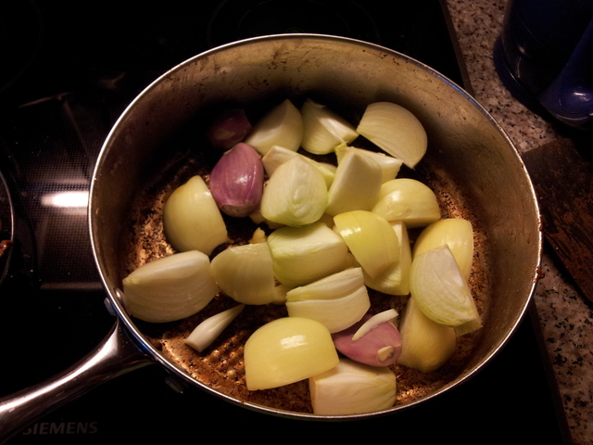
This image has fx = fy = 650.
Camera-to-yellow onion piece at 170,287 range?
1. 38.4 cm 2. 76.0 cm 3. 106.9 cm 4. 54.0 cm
1.
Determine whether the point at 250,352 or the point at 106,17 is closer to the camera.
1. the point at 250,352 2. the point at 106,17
1.
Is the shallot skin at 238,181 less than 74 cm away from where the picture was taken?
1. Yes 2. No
1.
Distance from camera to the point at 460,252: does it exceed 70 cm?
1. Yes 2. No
2.
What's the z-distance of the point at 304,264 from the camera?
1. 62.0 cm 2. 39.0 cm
2.
